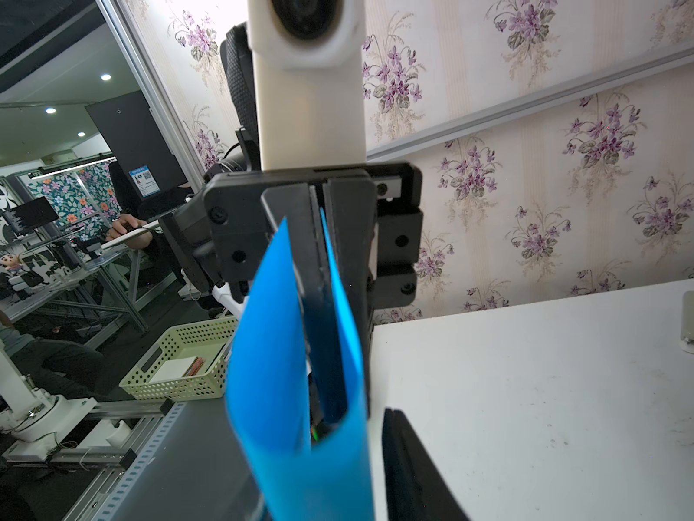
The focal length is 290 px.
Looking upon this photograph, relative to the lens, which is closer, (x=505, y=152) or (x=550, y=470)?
(x=550, y=470)

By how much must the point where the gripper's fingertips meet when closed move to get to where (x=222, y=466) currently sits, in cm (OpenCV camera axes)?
(-23.3, 31.2, 44.8)

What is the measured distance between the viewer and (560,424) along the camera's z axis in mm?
444

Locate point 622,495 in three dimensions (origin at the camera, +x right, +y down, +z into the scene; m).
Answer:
(0.327, 0.261, 0.361)

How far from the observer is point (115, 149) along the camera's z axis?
0.713m

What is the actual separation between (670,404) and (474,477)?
11.40 inches

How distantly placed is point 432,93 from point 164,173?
0.694 meters

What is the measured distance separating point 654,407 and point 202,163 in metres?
0.907

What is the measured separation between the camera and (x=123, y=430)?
2.330 ft

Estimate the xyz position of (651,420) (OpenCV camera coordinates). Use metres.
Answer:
(0.415, 0.205, 0.416)

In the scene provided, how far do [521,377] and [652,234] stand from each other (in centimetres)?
40.8

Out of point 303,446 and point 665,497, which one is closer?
point 303,446

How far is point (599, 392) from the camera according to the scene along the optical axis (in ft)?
1.526

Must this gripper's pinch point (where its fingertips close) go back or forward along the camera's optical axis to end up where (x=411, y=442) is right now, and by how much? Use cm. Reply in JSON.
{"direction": "back", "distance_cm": 1.8}

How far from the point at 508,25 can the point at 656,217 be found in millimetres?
459

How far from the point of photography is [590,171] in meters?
0.582

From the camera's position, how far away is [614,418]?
430 mm

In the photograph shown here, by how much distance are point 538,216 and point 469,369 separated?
33.4 centimetres

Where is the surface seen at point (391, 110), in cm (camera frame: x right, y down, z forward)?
(8.5, -27.4, 57.4)

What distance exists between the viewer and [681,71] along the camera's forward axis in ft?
1.630

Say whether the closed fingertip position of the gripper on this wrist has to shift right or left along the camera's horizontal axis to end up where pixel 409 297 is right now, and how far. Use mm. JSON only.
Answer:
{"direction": "right", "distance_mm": 34}

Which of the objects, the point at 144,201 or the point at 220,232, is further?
the point at 144,201

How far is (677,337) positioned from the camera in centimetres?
50.1

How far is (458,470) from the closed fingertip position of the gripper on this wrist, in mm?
442

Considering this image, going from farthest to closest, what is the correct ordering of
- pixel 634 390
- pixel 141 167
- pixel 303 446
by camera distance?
pixel 141 167 → pixel 634 390 → pixel 303 446

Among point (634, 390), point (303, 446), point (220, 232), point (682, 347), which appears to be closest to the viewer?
point (303, 446)

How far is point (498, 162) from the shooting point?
59.5cm
